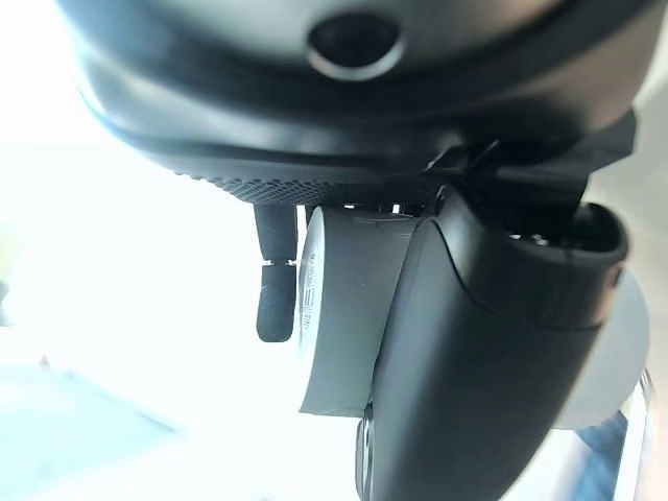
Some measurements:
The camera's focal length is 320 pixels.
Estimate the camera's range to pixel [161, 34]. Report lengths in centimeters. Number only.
4.2

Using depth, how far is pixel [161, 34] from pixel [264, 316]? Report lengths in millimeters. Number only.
106

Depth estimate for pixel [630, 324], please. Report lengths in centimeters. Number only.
10.1

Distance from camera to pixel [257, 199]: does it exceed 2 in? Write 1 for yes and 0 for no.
1

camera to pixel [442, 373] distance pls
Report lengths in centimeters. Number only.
6.1

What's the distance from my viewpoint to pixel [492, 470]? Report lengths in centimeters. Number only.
6.8

